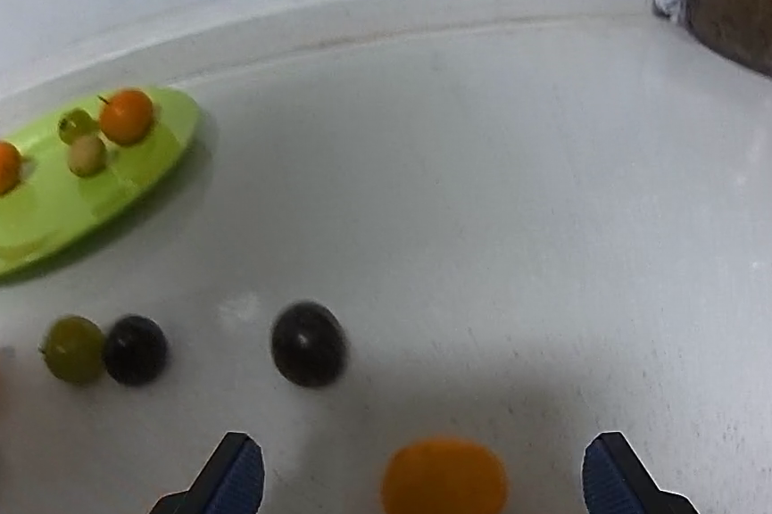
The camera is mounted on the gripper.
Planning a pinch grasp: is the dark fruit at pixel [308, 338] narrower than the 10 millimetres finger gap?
Nope.
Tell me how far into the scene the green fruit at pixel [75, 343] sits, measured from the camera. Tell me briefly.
Somewhere near 187 millimetres.
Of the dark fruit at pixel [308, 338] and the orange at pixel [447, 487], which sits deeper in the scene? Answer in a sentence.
I think the dark fruit.
